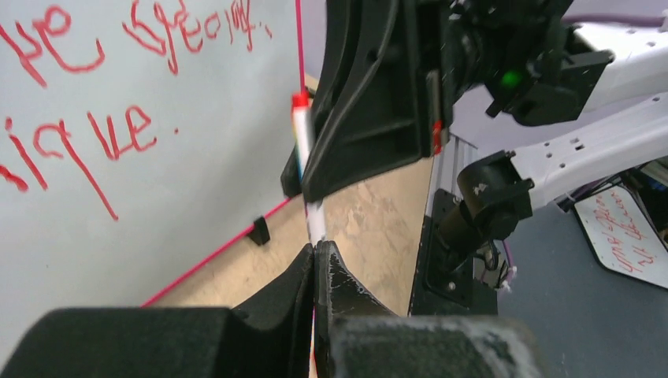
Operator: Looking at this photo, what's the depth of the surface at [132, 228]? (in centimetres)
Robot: 25.4 cm
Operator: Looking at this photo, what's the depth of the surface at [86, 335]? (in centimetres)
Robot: 3.3 cm
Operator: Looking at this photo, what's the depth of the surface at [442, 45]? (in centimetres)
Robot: 18.3 cm
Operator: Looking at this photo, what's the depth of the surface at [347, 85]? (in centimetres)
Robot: 17.9 cm
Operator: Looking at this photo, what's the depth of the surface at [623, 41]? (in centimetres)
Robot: 26.5 cm
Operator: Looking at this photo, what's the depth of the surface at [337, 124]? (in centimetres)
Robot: 17.1 cm
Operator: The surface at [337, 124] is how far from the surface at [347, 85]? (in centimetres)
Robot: 2.5 cm
